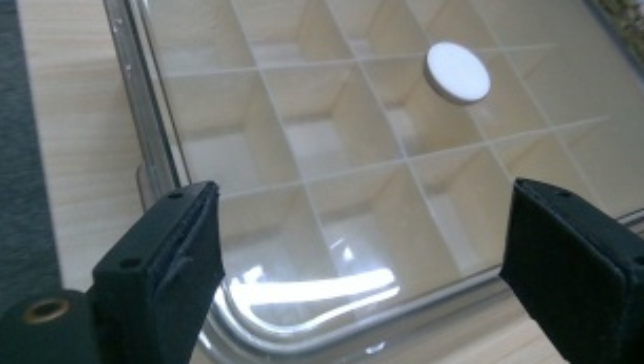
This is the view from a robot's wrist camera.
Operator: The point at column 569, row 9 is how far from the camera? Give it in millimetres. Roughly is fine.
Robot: About 313 mm from the camera.
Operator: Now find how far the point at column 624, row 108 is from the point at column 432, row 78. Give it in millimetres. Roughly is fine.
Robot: It comes to 162 mm.
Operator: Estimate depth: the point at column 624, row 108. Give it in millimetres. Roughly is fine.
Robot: Close to 293 mm.
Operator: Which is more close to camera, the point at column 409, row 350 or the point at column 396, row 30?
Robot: That's the point at column 409, row 350.
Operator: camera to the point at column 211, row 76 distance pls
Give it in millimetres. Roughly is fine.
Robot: I'd estimate 213 mm.
